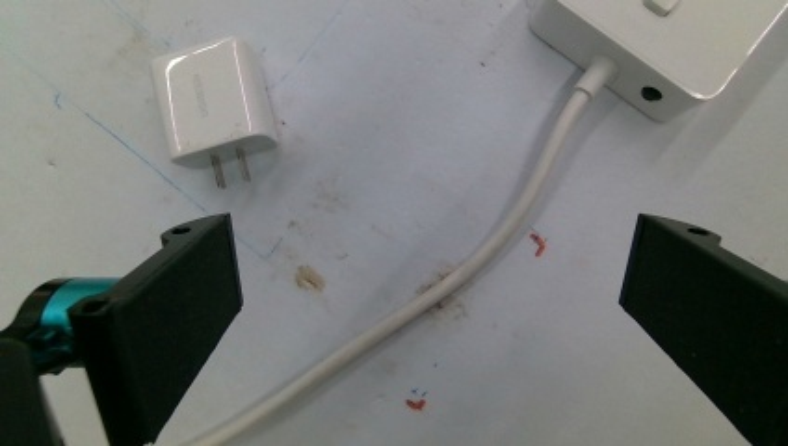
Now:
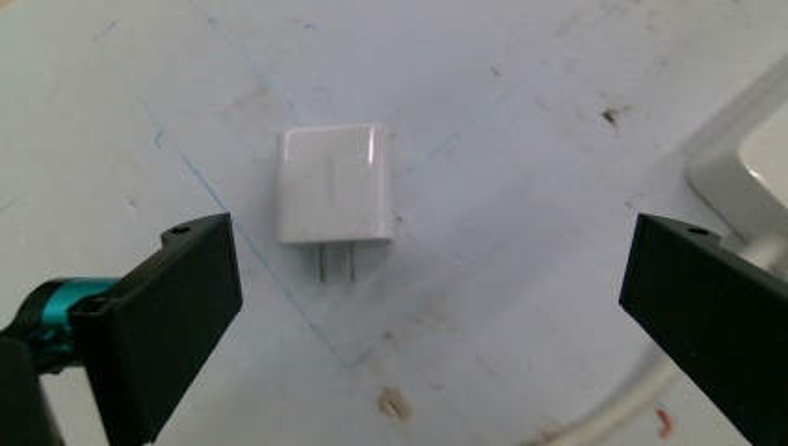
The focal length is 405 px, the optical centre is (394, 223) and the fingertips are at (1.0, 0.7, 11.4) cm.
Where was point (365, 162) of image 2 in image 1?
[228, 72]
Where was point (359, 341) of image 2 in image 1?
[269, 233]
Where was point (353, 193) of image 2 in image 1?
[222, 102]
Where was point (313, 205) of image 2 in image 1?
[190, 120]
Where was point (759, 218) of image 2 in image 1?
[589, 46]
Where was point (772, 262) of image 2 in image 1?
[602, 82]
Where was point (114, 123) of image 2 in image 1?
[13, 96]
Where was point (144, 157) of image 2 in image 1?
[49, 119]
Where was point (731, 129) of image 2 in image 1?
out of view
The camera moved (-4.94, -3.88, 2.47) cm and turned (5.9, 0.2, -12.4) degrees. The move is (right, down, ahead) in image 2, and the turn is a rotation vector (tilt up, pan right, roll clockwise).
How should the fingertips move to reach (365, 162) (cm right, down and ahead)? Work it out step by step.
Same point in image 1: (228, 72)
Lens distortion: small
Corrected for the turn = (228, 72) rotated by (-5.9, -0.2, 12.4) degrees = (263, 87)
Parallax in x = 263 - 365 = -102 px
Pixels from centre = 263 - 394 = -131 px
Depth = (focal length * move right - pixels from centre * move ahead) / parallax = (405 * (-4.94) - (-131) * 2.47) / (-102) = (-2000.7 - (-323.57)) / (-102) = -1677.13 / (-102) = 16.4 cm
Right of the camera = (x - centre x) * depth / focal length = (365 - 394) * 16.4 / 405 = -1.2 cm
Down from the camera = (y - centre y) * depth / focal length = (162 - 223) * 16.4 / 405 = -2.5 cm
Offset = (right, down, depth) - fingertips = (-1.2, -2.5, 16.4) - (1.0, 0.7, 11.4) = (-2.2, -3.2, 5.0) cm
Is that point where the fingertips would close? no
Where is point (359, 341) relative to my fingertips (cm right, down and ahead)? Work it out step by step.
Same point in image 1: (269, 233)
Lens distortion: small
Corrected for the turn = (269, 233) rotated by (-5.9, -0.2, 12.4) degrees = (263, 247)
Parallax in x = 263 - 359 = -96 px
Pixels from centre = 263 - 394 = -131 px
Depth = (focal length * move right - pixels from centre * move ahead) / parallax = (405 * (-4.94) - (-131) * 2.47) / (-96) = (-2000.7 - (-323.57)) / (-96) = -1677.13 / (-96) = 17.5 cm
Right of the camera = (x - centre x) * depth / focal length = (359 - 394) * 17.5 / 405 = -1.5 cm
Down from the camera = (y - centre y) * depth / focal length = (341 - 223) * 17.5 / 405 = 5.1 cm
Offset = (right, down, depth) - fingertips = (-1.5, 5.1, 17.5) - (1.0, 0.7, 11.4) = (-2.5, 4.4, 6.1) cm
Is that point where the fingertips would close? no
